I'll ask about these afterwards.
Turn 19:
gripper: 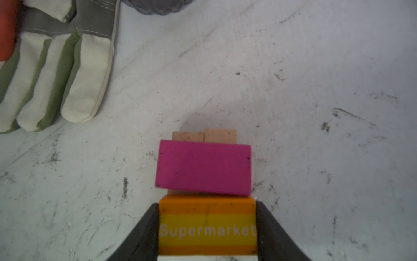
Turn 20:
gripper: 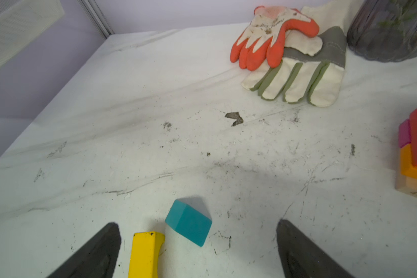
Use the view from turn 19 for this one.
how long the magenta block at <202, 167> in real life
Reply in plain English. Taking its longest dimension, the magenta block at <202, 167> measures about 60 mm.
